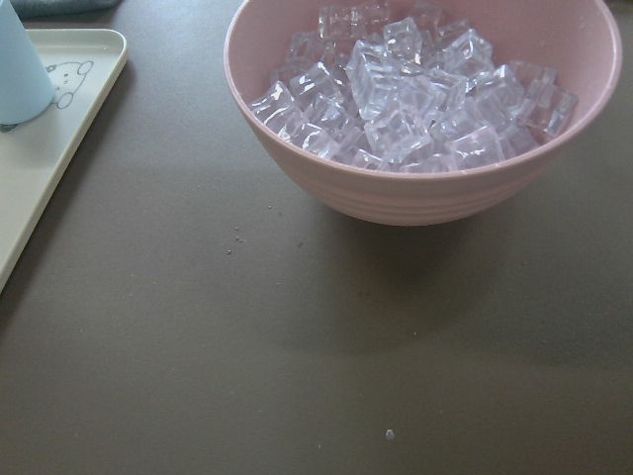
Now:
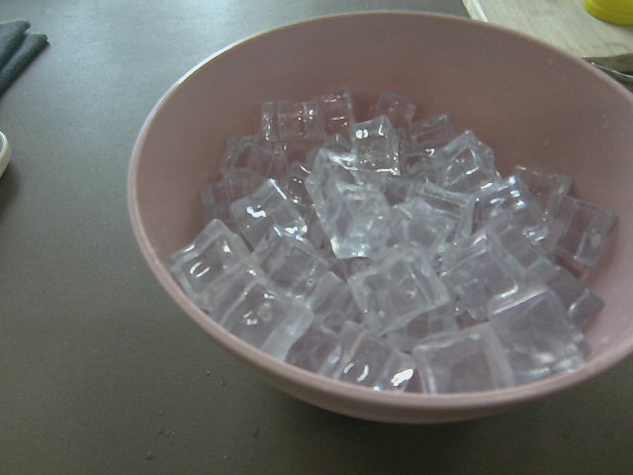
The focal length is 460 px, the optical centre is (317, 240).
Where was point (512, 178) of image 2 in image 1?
[503, 67]
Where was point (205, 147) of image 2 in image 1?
[274, 40]
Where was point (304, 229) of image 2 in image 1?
[341, 100]
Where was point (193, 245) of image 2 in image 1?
[265, 99]
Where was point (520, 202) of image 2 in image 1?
[503, 84]
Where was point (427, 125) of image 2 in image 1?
[450, 29]
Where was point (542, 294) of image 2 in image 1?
[492, 135]
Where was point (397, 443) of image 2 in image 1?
[396, 257]
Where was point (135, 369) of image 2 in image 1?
[220, 201]
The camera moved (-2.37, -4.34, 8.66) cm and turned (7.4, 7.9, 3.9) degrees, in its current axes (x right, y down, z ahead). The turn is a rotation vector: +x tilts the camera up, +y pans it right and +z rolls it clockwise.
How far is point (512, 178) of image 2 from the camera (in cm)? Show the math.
In image 1: (503, 67)
Lens distortion: small
With the camera's turn undone = (503, 67) rotated by (-7.4, -7.9, -3.9) degrees = (418, 129)
Disparity in x = 418 - 512 = -94 px
Pixels from centre = 418 - 317 = 101 px
Depth = (focal length * move right - pixels from centre * move ahead) / disparity = (460 * (-2.37) - 101 * 8.66) / (-94) = (-1090.2 - 874.66) / (-94) = -1964.86 / (-94) = 20.9 cm
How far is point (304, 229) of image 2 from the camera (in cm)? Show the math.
In image 1: (341, 100)
Lens distortion: small
With the camera's turn undone = (341, 100) rotated by (-7.4, -7.9, -3.9) degrees = (270, 163)
Disparity in y = 163 - 229 = -66 px
Pixels from centre = 163 - 240 = -77 px
Depth = (focal length * move down - pixels from centre * move ahead) / disparity = (460 * (-4.34) - (-77) * 8.66) / (-66) = (-1996.4 - (-666.82)) / (-66) = -1329.58 / (-66) = 20.1 cm
